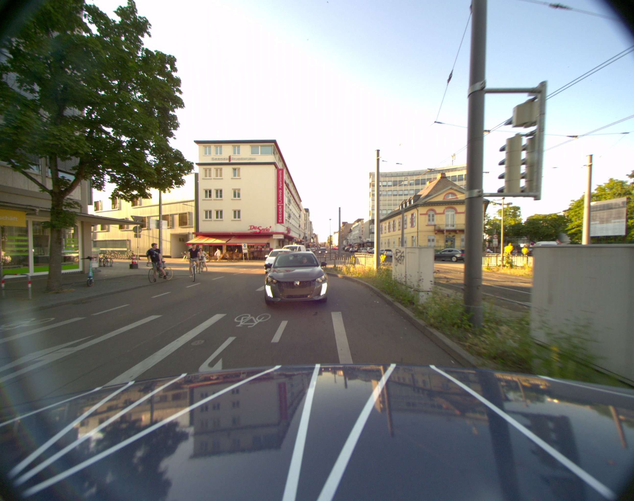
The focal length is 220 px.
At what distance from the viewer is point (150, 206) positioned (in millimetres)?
34203

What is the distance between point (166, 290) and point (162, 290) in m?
0.17

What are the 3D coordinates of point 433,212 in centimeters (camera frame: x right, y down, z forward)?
(2110, -742, 4090)

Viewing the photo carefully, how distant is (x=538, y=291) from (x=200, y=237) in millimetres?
32077

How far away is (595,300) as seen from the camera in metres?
1.89

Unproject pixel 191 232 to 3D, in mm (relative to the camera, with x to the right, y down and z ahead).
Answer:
(-17437, -2826, 30715)

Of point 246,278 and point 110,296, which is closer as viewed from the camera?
point 110,296

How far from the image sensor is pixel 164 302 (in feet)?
24.0

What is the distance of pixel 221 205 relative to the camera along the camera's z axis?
98.7ft

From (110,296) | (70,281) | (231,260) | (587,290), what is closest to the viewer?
(587,290)

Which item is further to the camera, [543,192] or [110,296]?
[110,296]

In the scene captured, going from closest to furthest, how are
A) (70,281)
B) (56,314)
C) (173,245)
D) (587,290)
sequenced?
(587,290) → (56,314) → (70,281) → (173,245)

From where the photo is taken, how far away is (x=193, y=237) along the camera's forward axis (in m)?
30.7

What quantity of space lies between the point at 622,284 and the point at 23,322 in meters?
10.5

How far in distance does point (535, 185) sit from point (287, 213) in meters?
38.9

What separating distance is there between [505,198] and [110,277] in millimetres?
17388

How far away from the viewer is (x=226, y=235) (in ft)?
98.8

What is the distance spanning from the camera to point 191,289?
9.46 metres

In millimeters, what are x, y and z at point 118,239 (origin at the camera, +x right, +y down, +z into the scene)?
(-34362, -2390, 38278)

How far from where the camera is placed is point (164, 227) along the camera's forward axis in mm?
12439

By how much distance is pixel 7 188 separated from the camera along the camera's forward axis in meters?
9.76

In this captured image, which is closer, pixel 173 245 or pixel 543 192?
pixel 543 192

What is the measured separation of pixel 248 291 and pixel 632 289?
8875 mm
